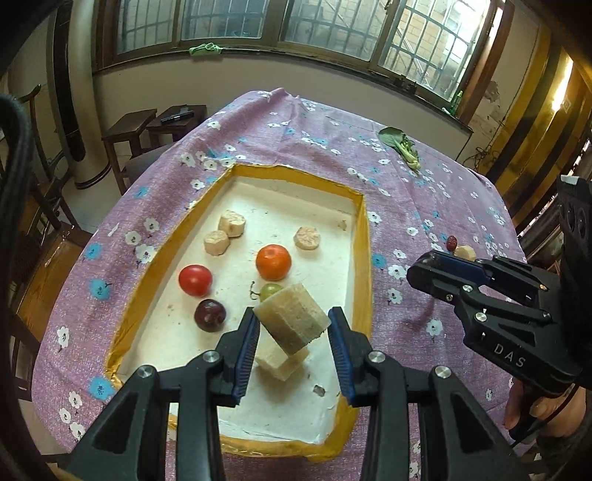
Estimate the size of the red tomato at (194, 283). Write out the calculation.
Real span ≈ 2.9 cm
Edge pixels: (192, 296), (198, 264)
Apparent span = √((198 − 192)² + (296 − 264)²) = 33 px
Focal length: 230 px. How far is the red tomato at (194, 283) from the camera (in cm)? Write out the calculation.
Distance from the camera = focal length × real span / apparent span = 230 × 2.9 / 33 = 20.2 cm
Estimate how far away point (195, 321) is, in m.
0.18
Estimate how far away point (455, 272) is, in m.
0.14
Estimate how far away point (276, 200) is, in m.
0.30
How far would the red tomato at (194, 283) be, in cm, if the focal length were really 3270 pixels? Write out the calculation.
Distance from the camera = focal length × real span / apparent span = 3270 × 2.9 / 33 = 287.4 cm
